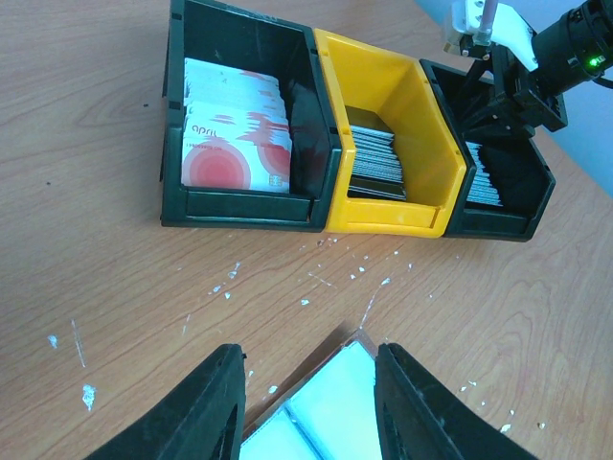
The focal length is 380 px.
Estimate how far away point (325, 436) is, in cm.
23.6
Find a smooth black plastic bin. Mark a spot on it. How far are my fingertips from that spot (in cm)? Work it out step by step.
Where the fingertips would meet: pixel (308, 368), depth ≈ 9.5 cm
Smooth black plastic bin: pixel (215, 33), depth ≈ 32.3 cm
Forward = object depth − fingertip depth = 32.3 − 9.5 = 22.8 cm
Right of the fingertips ≈ -7.7 cm
Down from the fingertips ≈ -20.7 cm
Straight-line distance = √(forward² + right² + down²) = √(22.8² + (-7.7)² + (-20.7)²) = 31.7 cm
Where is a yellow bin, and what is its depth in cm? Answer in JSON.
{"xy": [377, 80], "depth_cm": 39.2}
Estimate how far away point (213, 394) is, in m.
0.07
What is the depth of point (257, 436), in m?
0.22
